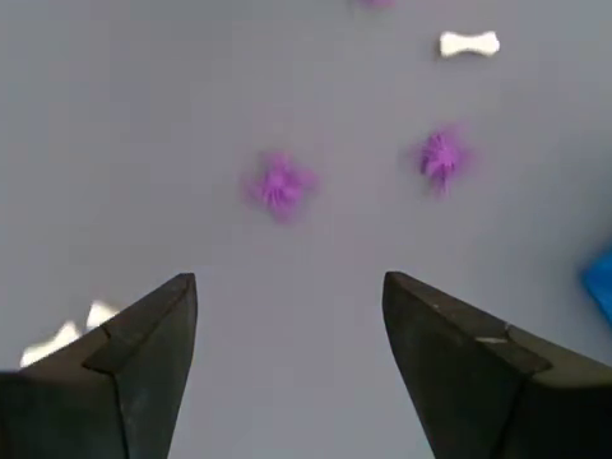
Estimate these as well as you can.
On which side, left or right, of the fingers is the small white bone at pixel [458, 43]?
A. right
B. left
A. right
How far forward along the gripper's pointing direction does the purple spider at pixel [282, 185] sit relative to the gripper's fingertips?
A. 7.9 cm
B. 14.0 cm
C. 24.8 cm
A. 7.9 cm
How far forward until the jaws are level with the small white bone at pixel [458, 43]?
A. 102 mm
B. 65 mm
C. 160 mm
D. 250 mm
A. 102 mm
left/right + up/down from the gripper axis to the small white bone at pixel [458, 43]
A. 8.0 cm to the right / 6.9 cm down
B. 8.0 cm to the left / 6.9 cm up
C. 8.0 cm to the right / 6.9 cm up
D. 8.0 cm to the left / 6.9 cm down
C. 8.0 cm to the right / 6.9 cm up
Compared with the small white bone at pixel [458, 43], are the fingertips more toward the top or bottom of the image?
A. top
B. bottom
B. bottom
